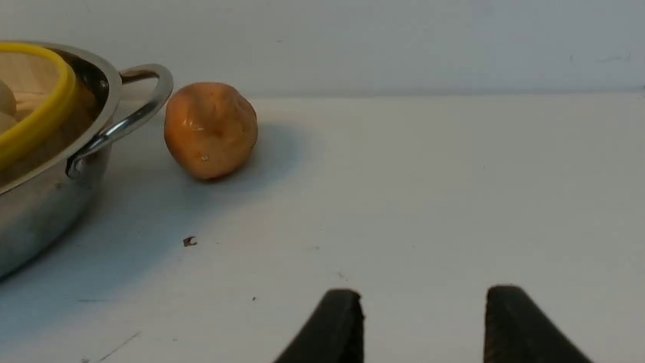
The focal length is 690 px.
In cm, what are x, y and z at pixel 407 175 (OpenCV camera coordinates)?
(5.9, -0.4, 47.8)

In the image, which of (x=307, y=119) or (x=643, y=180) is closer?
(x=643, y=180)

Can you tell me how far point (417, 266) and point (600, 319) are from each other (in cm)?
10.3

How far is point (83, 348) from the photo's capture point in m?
0.377

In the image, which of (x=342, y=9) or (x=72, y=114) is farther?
(x=342, y=9)

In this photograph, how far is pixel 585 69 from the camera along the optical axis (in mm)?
549

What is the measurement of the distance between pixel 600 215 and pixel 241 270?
0.220m

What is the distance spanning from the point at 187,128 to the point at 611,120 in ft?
1.025

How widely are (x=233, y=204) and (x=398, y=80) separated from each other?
19.5cm

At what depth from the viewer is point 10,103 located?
486mm

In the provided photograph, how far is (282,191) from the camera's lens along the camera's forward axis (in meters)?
0.483

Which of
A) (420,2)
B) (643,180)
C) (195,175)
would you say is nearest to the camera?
(643,180)

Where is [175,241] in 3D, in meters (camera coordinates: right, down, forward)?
(-0.091, 0.037, 0.448)

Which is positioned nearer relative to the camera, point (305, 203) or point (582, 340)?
point (582, 340)

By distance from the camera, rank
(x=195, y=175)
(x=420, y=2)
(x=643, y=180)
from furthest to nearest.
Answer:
(x=420, y=2) > (x=195, y=175) > (x=643, y=180)

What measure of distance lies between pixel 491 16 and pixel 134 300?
1.108 ft

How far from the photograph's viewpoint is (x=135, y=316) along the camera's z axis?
393mm

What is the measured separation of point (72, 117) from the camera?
17.62 inches

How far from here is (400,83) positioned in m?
0.588

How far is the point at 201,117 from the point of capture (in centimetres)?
47.1

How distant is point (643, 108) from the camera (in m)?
0.522

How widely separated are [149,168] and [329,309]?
44.2cm

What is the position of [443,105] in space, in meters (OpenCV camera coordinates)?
(0.099, -0.063, 0.562)
